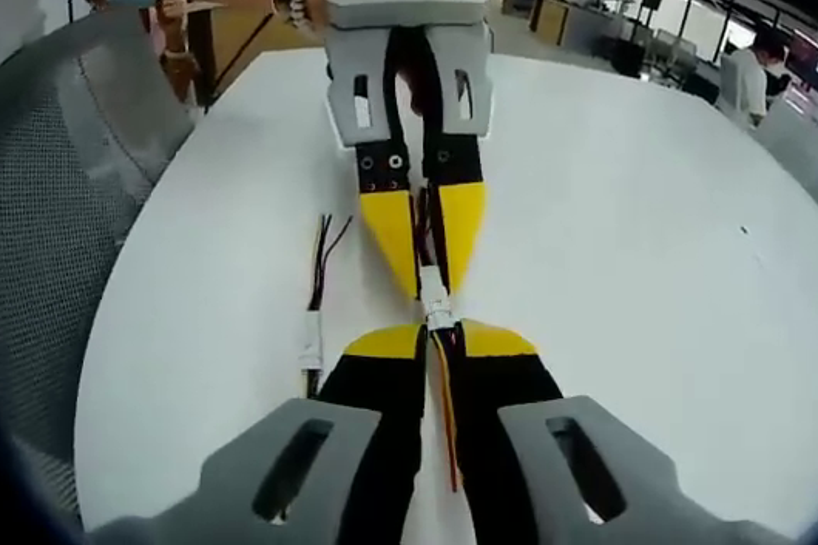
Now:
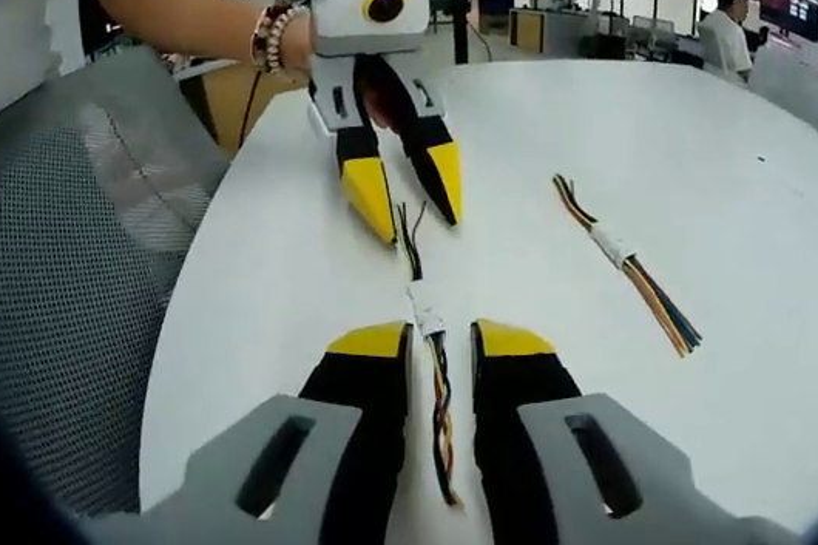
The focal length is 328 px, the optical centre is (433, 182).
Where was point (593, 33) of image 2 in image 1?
[615, 36]
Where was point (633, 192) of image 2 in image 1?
[587, 245]
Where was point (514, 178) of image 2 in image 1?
hidden
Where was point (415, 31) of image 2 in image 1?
moved
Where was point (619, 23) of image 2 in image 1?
[643, 33]
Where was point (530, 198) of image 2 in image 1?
hidden
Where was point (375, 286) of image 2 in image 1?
[285, 298]
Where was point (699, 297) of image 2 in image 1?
[612, 388]
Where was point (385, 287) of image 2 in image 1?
[293, 302]
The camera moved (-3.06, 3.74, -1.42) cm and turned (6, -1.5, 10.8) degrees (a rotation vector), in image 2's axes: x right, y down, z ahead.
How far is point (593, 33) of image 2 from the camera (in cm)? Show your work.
Same point in image 1: (615, 36)
Lens distortion: too large to triangulate
Estimated depth ≈ 405.4 cm
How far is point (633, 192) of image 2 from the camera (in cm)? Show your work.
Same point in image 1: (587, 245)
Lens distortion: too large to triangulate
Estimated depth ≈ 21.9 cm
